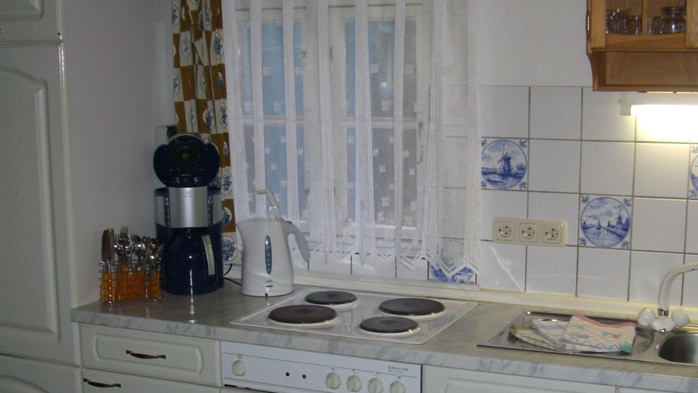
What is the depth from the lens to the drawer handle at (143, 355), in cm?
303.2
